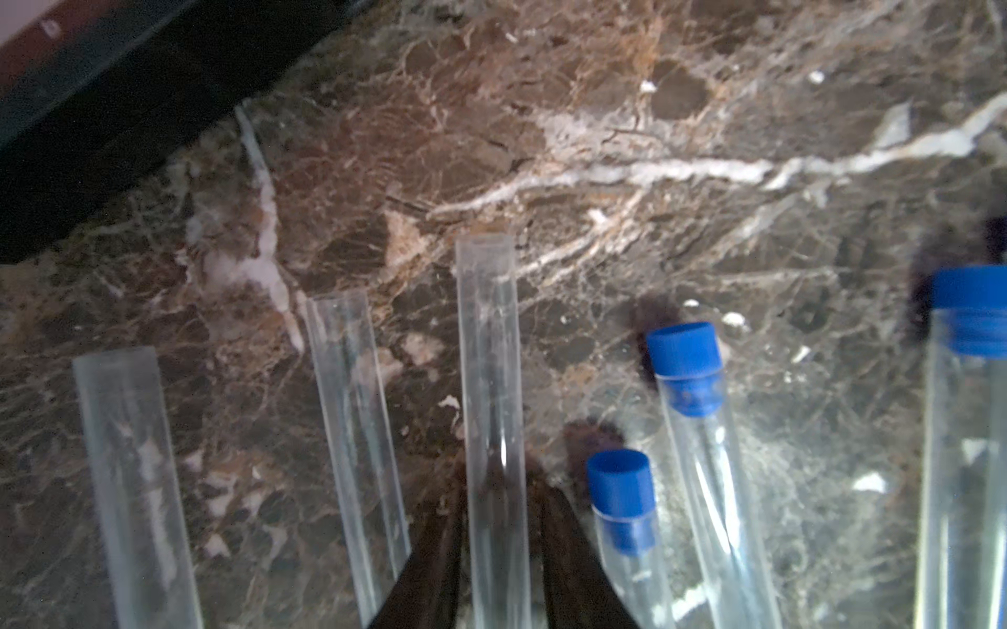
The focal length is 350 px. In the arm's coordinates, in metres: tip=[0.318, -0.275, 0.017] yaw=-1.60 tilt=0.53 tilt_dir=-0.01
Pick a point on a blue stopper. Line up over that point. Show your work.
Blue stopper: pixel (620, 481)
Spot straight below the gripper: (495, 503)
Error right in the image ≈ 0.030 m
Error up in the image ≈ 0.010 m
Image right, in the arm's axes = (cos(yaw), sin(yaw)) = (cos(-1.60), sin(-1.60)) = (-0.029, -1.000)
Image up, in the arm's axes = (-sin(yaw), cos(yaw)) = (1.000, -0.029)
Move = error right × image right + error up × image up = 0.030 × (-0.029, -1.000) + 0.010 × (1.000, -0.029) = (0.009, -0.030) m
Goal = tip + move = (0.318, -0.275) + (0.009, -0.030) = (0.327, -0.305) m
Distance to move = √(0.009² + (-0.030)²) = 0.031 m
Lined up before the move (within 0.02 m)? 0.031 ≥ 0.02, so no
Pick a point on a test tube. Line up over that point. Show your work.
Test tube: pixel (484, 252)
Spot straight below the gripper: (495, 503)
Error right in the image ≈ -0.004 m
Error up in the image ≈ 0.064 m
Image right, in the arm's axes = (cos(yaw), sin(yaw)) = (cos(-1.60), sin(-1.60)) = (-0.029, -1.000)
Image up, in the arm's axes = (-sin(yaw), cos(yaw)) = (1.000, -0.029)
Move = error right × image right + error up × image up = -0.004 × (-0.029, -1.000) + 0.064 × (1.000, -0.029) = (0.064, 0.002) m
Goal = tip + move = (0.318, -0.275) + (0.064, 0.002) = (0.382, -0.273) m
Distance to move = √(0.064² + 0.002²) = 0.064 m
Lined up before the move (within 0.02 m)? 0.064 ≥ 0.02, so no
